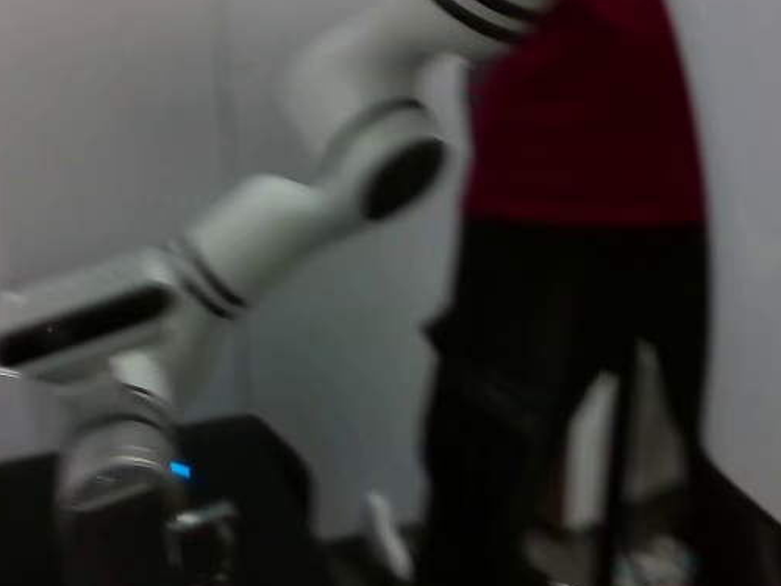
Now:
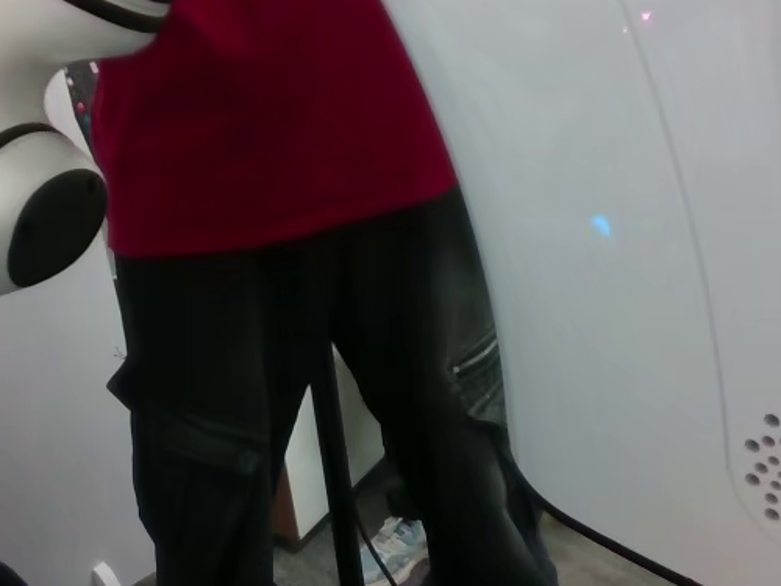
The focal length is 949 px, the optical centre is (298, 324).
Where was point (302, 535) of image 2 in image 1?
[568, 524]
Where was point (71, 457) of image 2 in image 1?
[376, 386]
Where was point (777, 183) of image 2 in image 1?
out of view
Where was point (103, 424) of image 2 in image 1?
[411, 366]
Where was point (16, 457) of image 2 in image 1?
[331, 372]
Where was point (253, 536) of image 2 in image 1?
[514, 494]
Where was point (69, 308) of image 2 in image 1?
[407, 255]
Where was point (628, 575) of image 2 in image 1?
out of view
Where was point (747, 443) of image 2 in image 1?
out of view
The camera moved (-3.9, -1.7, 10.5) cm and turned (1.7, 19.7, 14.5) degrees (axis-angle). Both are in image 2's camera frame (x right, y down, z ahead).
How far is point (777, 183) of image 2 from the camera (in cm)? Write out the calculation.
Same point in image 1: out of view, so can't triangulate
Estimated depth ~ 21.6 cm
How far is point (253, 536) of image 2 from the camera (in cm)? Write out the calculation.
Same point in image 1: (514, 494)
Lens distortion: small
With the camera's turn undone = (514, 494) rotated by (-1.7, -19.7, -14.5) degrees = (226, 501)
Parallax in y = 501 - 536 = -35 px
Pixels from centre = 501 - 324 = 177 px
Depth = (focal length * move down - pixels from centre * move ahead) / parallax = (949 * (-1.7) - 177 * 10.5) / (-35) = (-1613.3 - 1858.5) / (-35) = -3471.8 / (-35) = 99.2 cm
